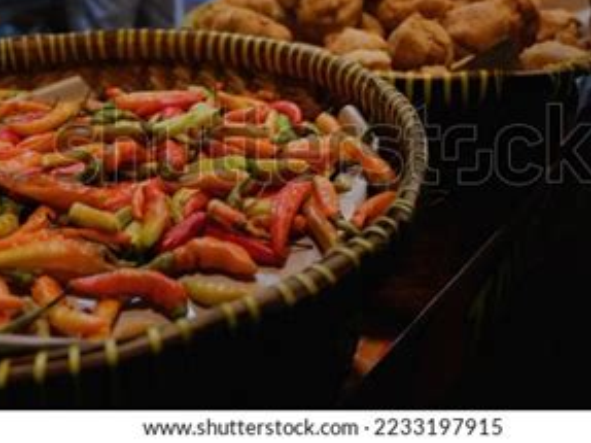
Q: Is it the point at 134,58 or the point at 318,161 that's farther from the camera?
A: The point at 134,58.
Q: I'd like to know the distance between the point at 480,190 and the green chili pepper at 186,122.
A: 14.6 cm.
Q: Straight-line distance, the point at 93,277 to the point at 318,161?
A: 12.9 cm.
